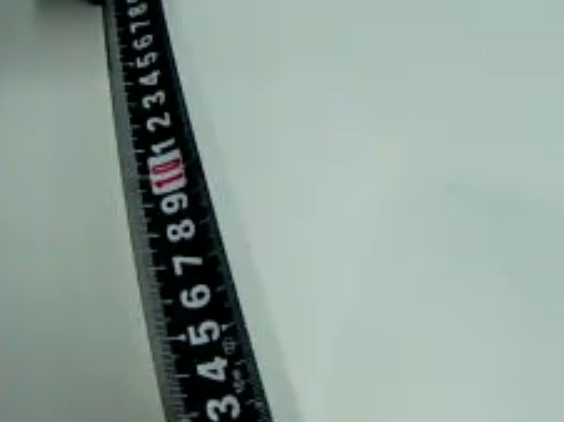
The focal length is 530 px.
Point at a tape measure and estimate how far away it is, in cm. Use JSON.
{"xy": [215, 405], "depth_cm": 12.4}
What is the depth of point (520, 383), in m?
0.14
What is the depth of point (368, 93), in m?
0.18
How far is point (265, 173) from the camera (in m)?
0.17
